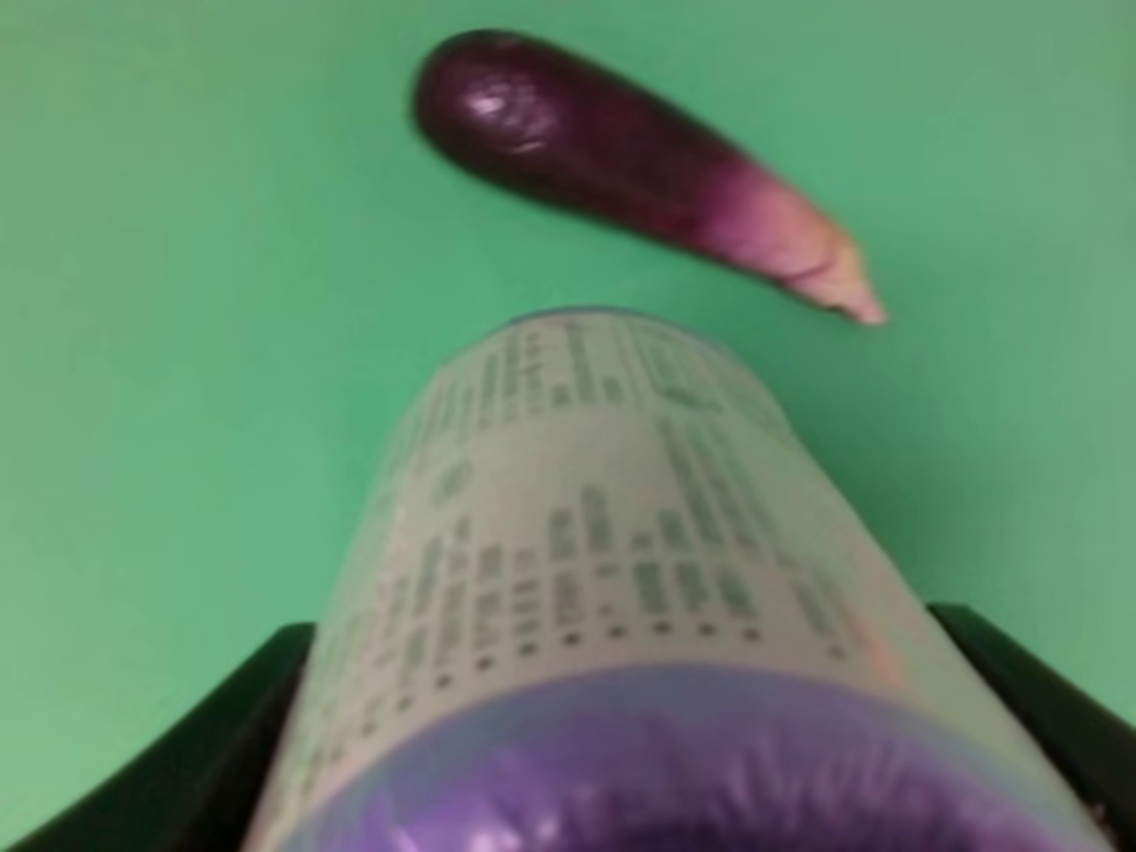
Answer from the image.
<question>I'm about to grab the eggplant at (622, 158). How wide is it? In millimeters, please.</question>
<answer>39</answer>
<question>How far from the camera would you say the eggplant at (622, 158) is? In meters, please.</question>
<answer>0.319</answer>
